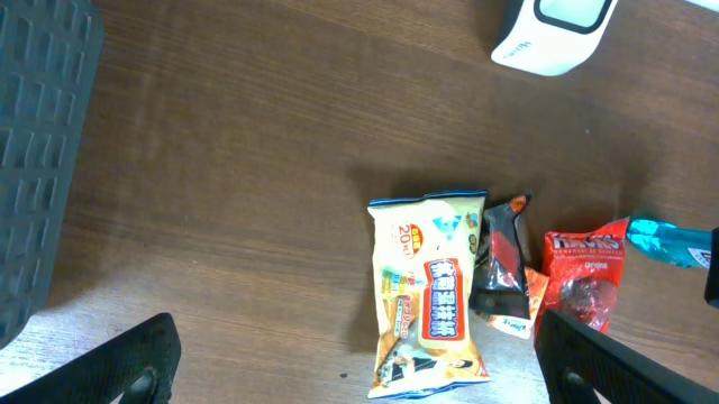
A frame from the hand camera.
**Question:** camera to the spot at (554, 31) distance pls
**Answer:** Roughly 34.6 centimeters

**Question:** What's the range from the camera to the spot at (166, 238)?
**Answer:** Roughly 37.4 centimeters

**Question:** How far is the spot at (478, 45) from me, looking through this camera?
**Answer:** Roughly 40.3 centimeters

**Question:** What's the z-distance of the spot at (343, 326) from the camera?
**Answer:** Roughly 40.7 centimeters

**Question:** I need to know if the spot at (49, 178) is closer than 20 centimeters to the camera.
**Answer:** No

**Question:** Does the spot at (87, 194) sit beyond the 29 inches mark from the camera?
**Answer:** No

